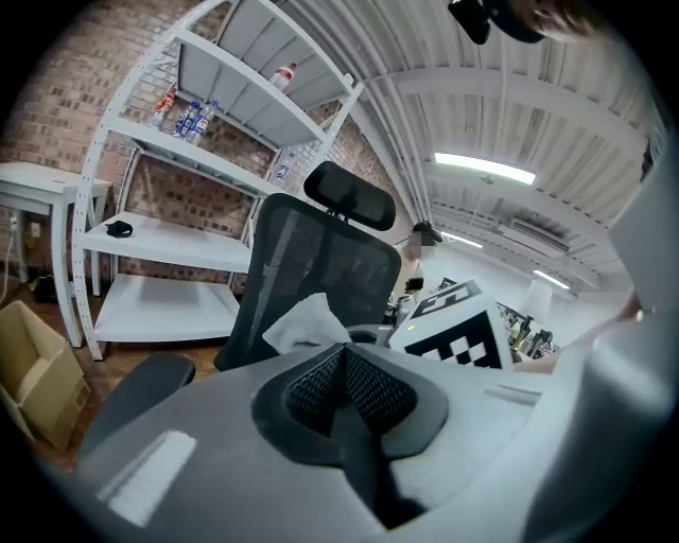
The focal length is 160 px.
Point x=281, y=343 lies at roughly 178 mm from the camera.
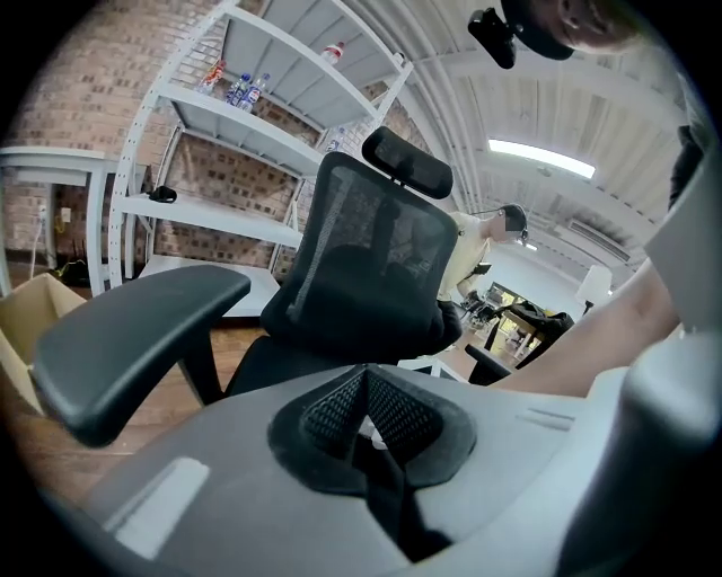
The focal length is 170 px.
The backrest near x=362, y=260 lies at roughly 453 mm from the camera.
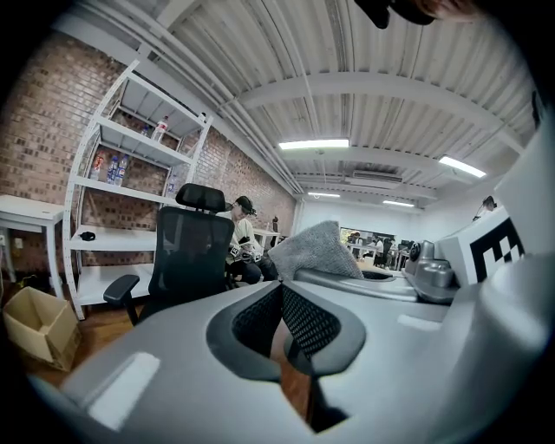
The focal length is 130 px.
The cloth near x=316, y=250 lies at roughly 122 mm from the camera.
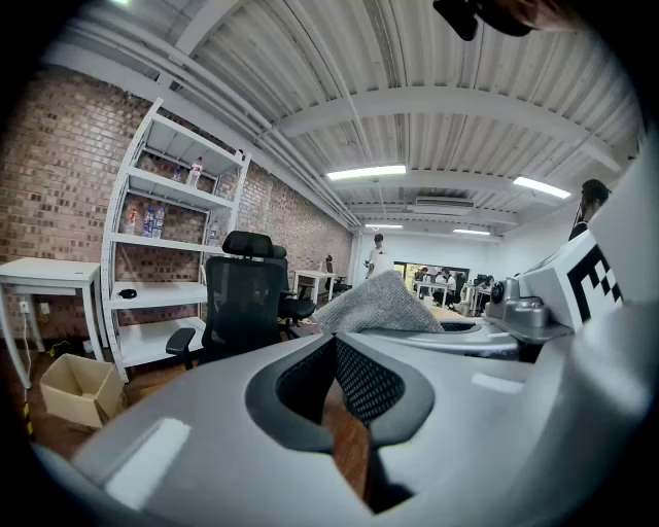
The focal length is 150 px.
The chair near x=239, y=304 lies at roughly 877 mm from the camera.
